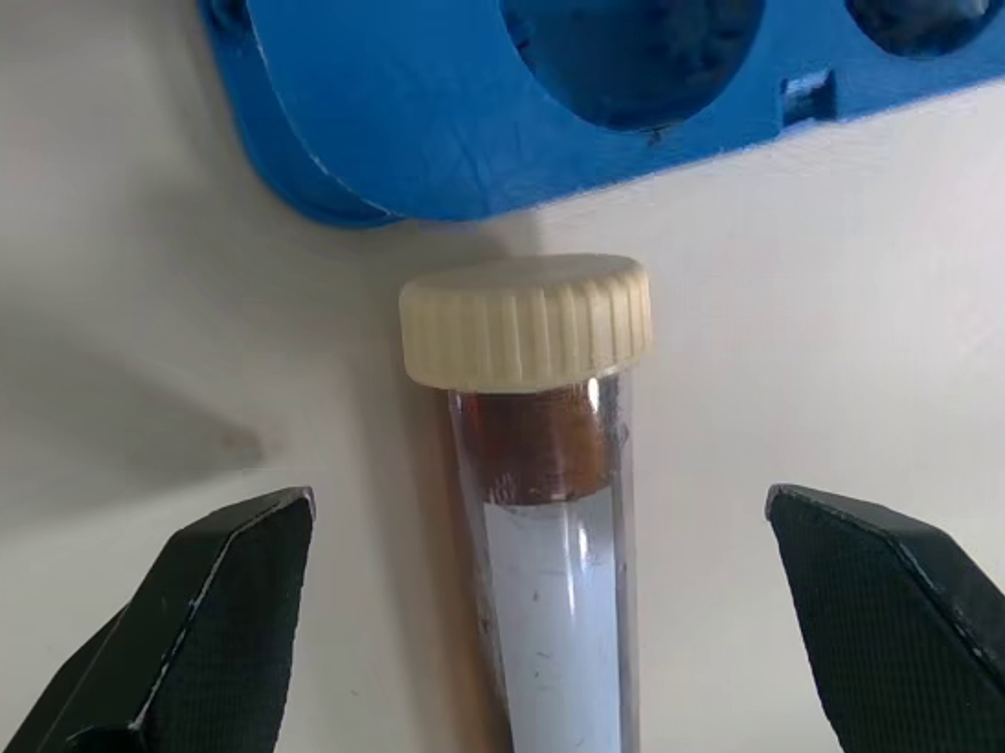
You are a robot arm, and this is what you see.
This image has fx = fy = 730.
How far from the camera would you say the cream cap is? Use inches. -> 3.8 inches
In the real world, how long is the cream cap? Use inches. -> 1.4 inches
